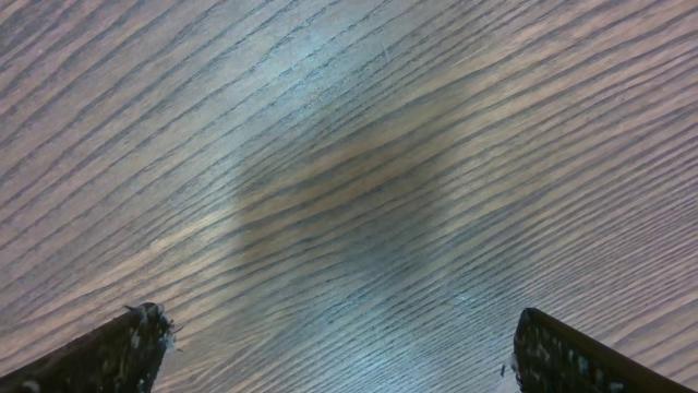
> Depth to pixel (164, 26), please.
6.4 in
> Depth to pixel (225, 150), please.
6.8 in
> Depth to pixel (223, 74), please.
6.5 in
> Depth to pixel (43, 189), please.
6.9 in
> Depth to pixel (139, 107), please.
6.7 in
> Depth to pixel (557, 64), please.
6.5 in
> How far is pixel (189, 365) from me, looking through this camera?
7.7 in
